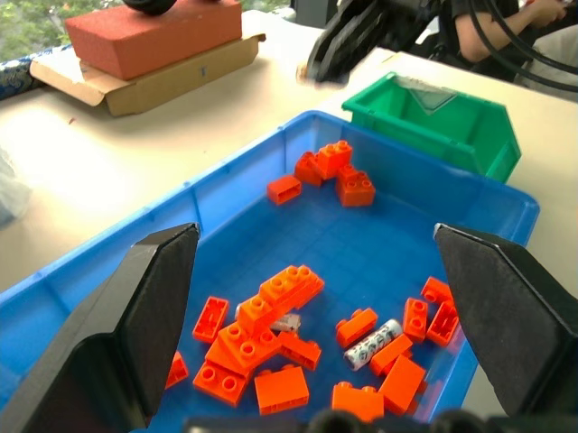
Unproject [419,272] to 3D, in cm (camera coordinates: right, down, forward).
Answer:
(10.4, 4.4, 28.3)

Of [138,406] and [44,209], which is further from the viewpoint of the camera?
[44,209]

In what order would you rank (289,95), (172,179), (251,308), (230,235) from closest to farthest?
(251,308)
(230,235)
(172,179)
(289,95)

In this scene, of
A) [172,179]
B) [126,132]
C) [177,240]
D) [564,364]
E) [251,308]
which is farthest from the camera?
[126,132]

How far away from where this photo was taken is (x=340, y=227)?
31.5 centimetres

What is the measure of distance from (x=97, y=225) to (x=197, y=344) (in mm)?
150

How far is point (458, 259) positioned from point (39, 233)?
334 millimetres

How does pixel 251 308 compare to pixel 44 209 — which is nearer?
pixel 251 308

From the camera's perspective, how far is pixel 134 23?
431mm

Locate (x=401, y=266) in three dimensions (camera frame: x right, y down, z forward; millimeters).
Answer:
(91, 39, 287)

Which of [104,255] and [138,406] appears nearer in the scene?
[138,406]

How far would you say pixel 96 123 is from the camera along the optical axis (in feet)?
1.42

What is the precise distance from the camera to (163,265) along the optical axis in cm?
7.5

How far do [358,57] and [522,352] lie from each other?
0.27 m

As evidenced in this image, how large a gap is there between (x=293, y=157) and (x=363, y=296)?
0.16m

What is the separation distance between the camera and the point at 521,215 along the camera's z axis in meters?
0.26

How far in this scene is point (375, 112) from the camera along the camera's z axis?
1.148ft

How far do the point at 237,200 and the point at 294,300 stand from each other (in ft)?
0.37

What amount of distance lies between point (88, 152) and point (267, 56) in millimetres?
351

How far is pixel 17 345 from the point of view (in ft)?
0.66

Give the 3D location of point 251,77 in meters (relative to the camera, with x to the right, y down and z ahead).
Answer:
(-0.056, -0.217, 0.545)

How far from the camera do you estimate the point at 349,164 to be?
0.34 m

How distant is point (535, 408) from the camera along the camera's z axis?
0.06m
